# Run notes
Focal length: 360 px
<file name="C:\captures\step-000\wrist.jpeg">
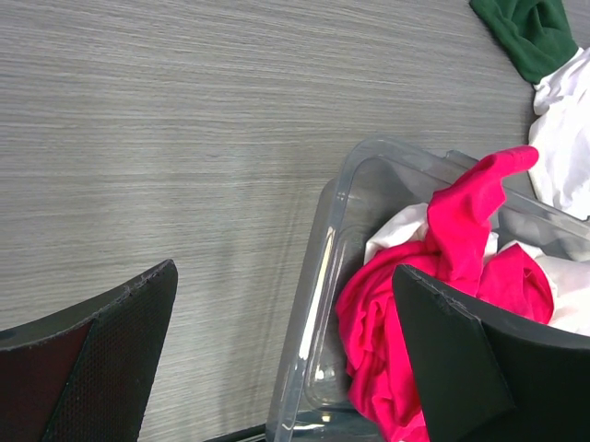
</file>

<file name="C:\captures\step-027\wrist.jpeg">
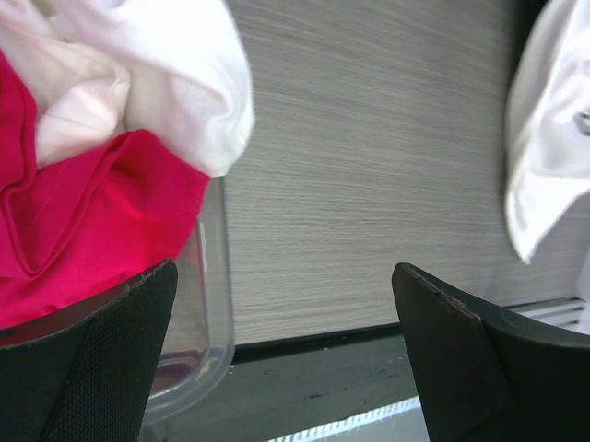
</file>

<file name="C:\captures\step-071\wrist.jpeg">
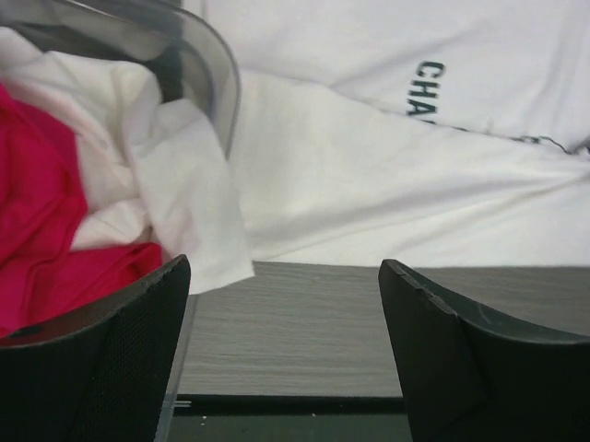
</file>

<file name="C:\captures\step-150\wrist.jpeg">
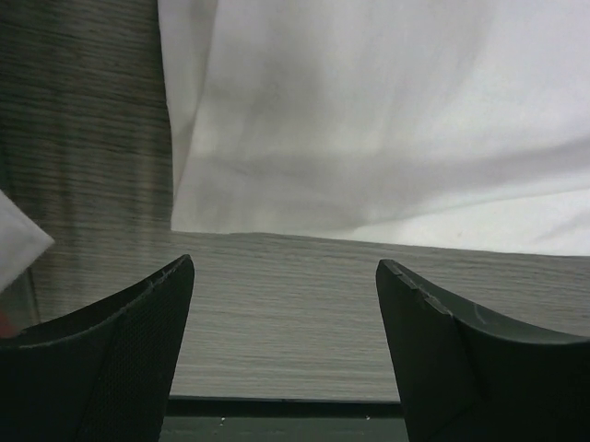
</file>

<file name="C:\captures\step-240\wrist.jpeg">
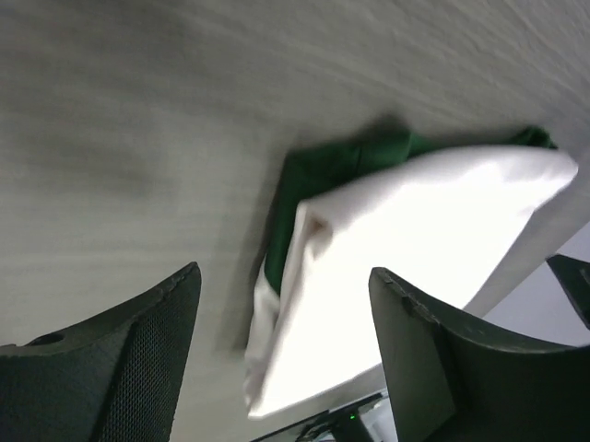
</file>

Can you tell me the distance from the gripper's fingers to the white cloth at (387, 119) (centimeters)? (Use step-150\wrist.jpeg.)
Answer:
7.7 cm
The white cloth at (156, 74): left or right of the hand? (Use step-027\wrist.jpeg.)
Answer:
left
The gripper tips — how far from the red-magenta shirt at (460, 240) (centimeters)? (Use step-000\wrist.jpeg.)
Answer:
23.1 cm
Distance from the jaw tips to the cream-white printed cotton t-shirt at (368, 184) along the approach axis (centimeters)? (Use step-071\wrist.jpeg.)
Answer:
15.4 cm
